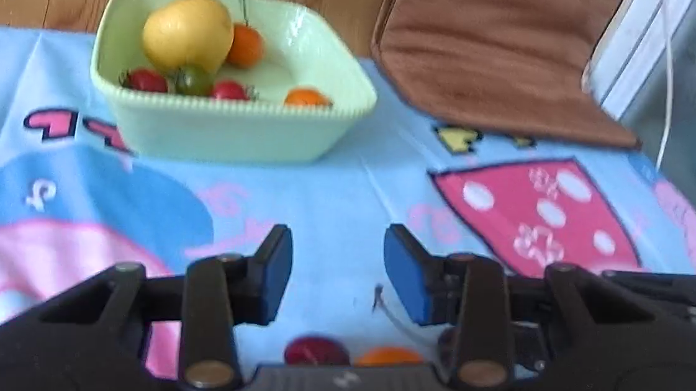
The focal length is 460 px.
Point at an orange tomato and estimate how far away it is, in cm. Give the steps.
Pixel: (246, 53)
Opposite edges: (242, 67), (251, 28)
Size in pixels = sqrt((251 - 242)**2 + (67 - 28)**2) = 40 px
Physical size ~ 3.3 cm
Depth = focal length * physical size / size in pixels = 460 * 3.3 / 40 = 38.0 cm
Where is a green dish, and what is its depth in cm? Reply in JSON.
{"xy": [304, 53], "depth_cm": 38.3}
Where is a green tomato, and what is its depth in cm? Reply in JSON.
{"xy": [194, 80], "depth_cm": 29.8}
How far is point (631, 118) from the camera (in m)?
0.655
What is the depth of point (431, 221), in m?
0.293
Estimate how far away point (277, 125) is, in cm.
25.6
